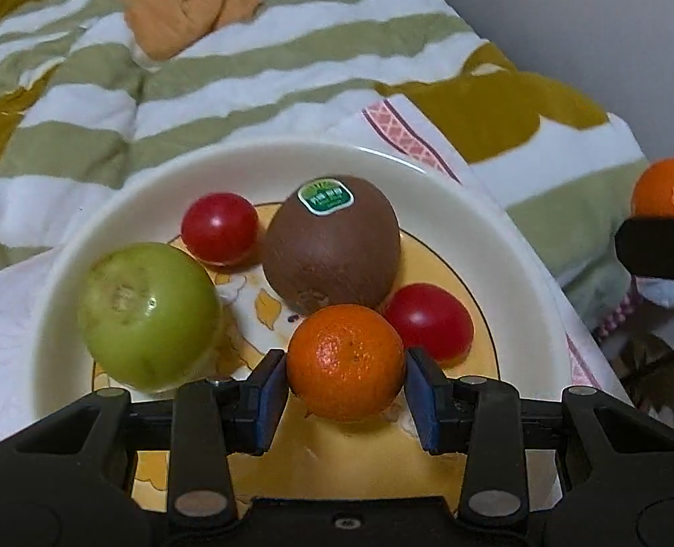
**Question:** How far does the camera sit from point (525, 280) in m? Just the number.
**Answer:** 0.189

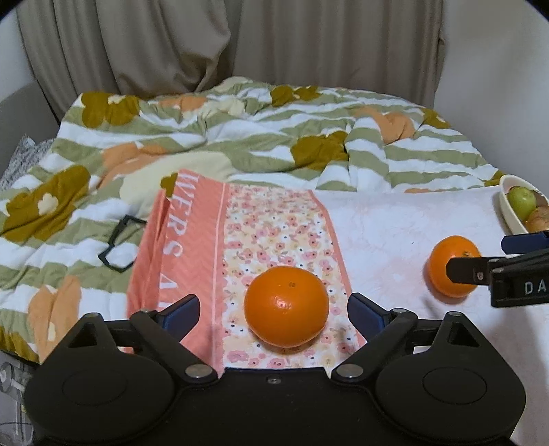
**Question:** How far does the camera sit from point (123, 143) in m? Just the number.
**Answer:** 0.643

